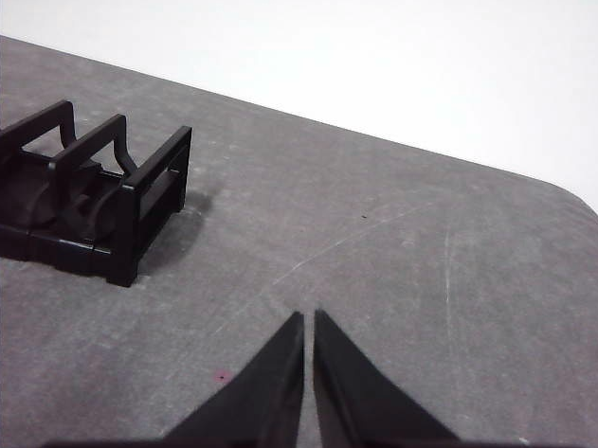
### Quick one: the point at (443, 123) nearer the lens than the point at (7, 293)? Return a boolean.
False

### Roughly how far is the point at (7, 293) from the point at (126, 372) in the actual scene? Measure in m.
0.097

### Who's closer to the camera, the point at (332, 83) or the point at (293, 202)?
point at (293, 202)

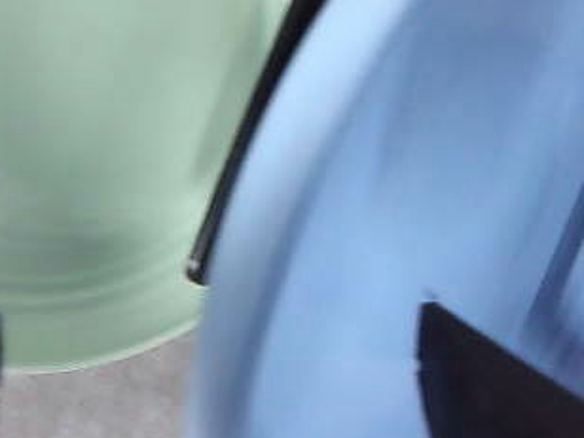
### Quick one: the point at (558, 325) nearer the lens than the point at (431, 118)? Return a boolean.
False

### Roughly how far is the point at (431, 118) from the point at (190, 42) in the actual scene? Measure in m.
0.145

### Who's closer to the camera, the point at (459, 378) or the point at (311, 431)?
point at (459, 378)

